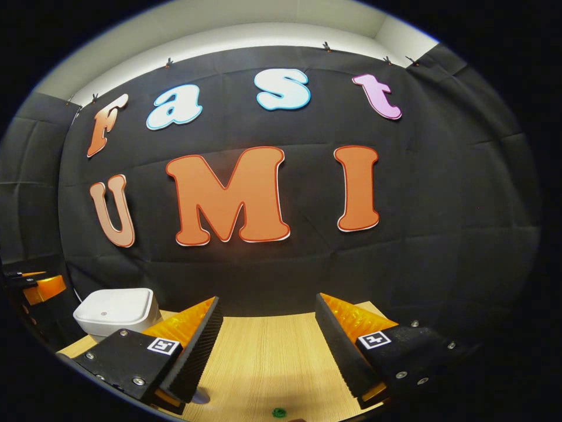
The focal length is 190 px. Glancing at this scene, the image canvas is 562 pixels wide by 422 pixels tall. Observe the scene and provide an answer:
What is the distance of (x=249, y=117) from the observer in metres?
0.576

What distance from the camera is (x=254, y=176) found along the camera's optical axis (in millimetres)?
577

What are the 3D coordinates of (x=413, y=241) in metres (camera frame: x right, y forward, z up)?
(0.611, 0.698, -0.150)

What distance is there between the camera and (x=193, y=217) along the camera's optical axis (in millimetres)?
560

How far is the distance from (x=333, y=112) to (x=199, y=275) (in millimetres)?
852

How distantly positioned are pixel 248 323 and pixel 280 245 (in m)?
0.369

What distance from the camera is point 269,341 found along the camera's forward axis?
46.7cm

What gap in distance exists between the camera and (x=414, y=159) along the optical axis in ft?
2.200

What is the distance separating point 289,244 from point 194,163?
437 mm

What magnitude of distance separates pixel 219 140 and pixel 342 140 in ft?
1.424

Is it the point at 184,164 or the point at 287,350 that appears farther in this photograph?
the point at 184,164

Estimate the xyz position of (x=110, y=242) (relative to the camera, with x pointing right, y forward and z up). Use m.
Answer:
(-0.694, 0.531, -0.143)

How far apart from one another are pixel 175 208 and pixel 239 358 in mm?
584

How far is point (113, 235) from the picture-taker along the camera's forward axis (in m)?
0.522

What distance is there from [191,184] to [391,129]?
83.3 centimetres

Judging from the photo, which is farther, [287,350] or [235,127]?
[235,127]

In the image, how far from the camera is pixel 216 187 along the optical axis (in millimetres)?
563

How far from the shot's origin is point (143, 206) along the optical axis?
0.544 metres

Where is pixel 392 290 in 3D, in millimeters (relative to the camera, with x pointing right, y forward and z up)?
(534, 699, -408)

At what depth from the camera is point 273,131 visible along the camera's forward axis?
1.928ft

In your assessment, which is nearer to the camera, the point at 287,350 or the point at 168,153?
the point at 287,350
